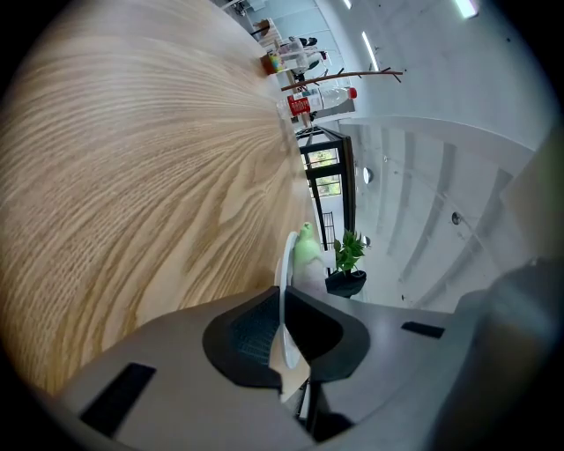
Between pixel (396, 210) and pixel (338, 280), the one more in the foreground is pixel (338, 280).
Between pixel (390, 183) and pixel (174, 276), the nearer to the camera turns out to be pixel (174, 276).
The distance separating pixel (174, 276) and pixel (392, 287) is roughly 6.16 m.
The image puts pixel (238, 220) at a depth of 0.13 m.
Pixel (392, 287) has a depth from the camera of 3.88 m.
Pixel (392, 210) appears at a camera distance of 4.00 m.
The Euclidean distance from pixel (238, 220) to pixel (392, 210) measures 5.65 m.
